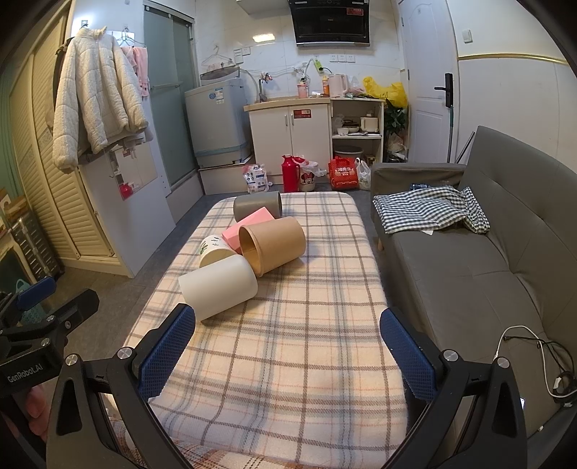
Question: Point (379, 368) is how far from the camera?
Answer: 22 cm

Question: i need the depth for point (160, 112)
Answer: 135 cm

Question: Is the distance from the camera to point (239, 96) smaller than the distance from the camera to point (281, 289)? Write 1 for yes and 0 for no.
Answer: 0

